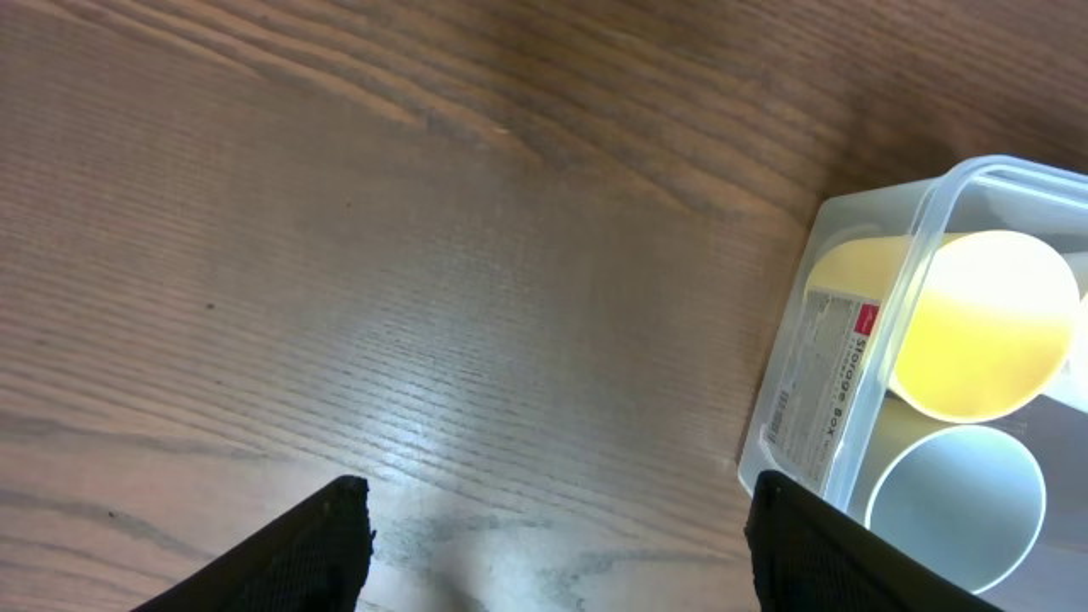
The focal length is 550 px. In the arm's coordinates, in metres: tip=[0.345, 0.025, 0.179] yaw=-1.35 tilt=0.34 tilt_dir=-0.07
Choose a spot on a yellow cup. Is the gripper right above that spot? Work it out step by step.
Yellow cup: at (991, 332)
Where the gripper would land: (509, 322)
Offset right in the picture: about 0.197 m
Offset up in the picture: about 0.008 m
Picture right, in the arm's axes = (cos(yaw), sin(yaw)) = (cos(-1.35), sin(-1.35)) = (0.219, -0.976)
Picture up, in the arm's axes = (-sin(yaw), cos(yaw)) = (0.976, 0.219)
Move = offset right * picture right + offset up * picture up = 0.197 * (0.219, -0.976) + 0.008 * (0.976, 0.219) = (0.051, -0.191) m
Goal = tip + move = (0.345, 0.025) + (0.051, -0.191) = (0.396, -0.166) m
Distance to move = sqrt(0.051^2 + (-0.191)^2) = 0.198 m
Lined up (within 0.02 m)? 0.198 >= 0.02, so no
